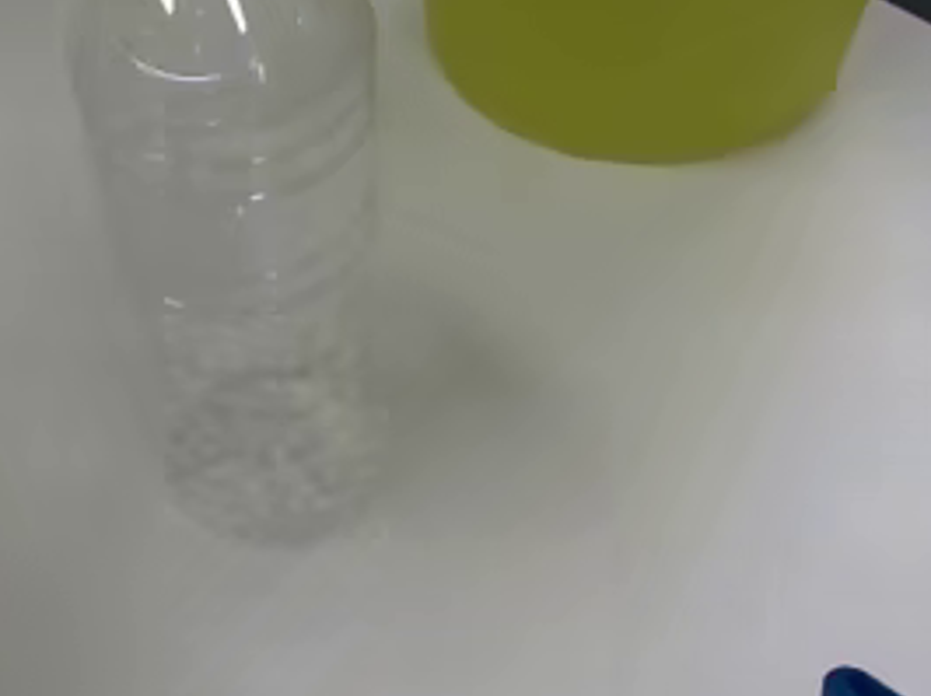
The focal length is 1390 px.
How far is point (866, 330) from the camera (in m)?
0.431
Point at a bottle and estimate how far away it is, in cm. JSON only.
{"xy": [225, 85], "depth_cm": 27.1}
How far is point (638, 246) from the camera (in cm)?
45.9
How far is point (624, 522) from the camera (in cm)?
39.0
